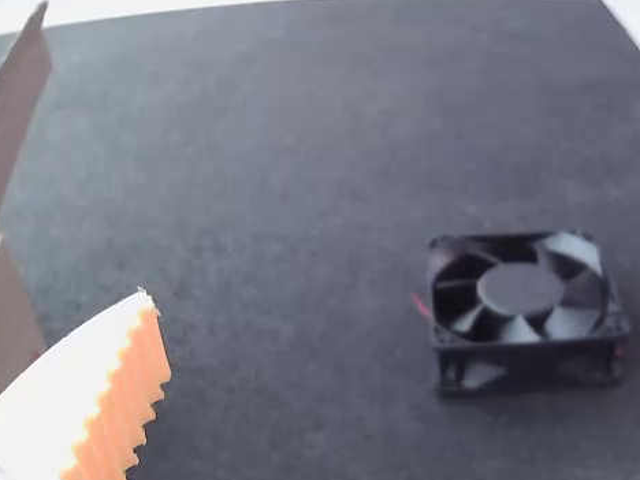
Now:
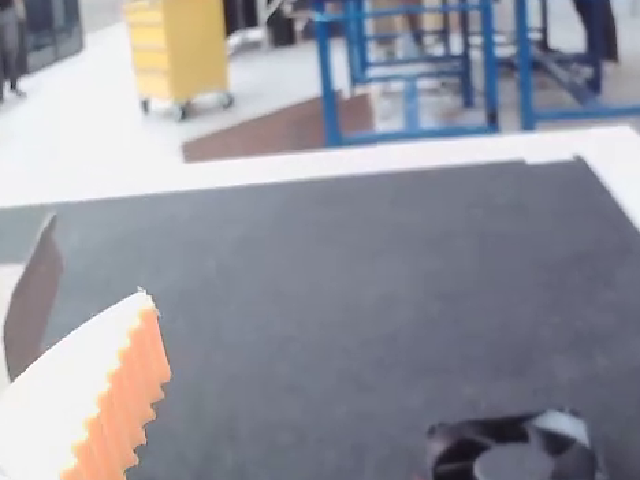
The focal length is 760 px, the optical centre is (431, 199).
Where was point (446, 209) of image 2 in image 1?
[456, 32]
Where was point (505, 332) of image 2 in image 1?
[513, 153]
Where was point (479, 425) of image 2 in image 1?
[484, 242]
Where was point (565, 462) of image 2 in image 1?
[576, 288]
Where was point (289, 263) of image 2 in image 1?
[291, 76]
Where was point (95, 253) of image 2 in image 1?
[91, 70]
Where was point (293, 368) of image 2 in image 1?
[289, 178]
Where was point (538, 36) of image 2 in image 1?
out of view
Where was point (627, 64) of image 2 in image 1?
out of view
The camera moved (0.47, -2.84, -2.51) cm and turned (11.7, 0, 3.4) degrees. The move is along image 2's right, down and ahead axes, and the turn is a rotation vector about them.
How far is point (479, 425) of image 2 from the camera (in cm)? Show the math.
Same point in image 1: (484, 242)
Lens distortion: too large to triangulate
Depth by eye ~ 42.4 cm
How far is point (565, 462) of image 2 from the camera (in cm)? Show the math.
Same point in image 1: (576, 288)
Lens distortion: too large to triangulate
Depth by eye ~ 38.6 cm
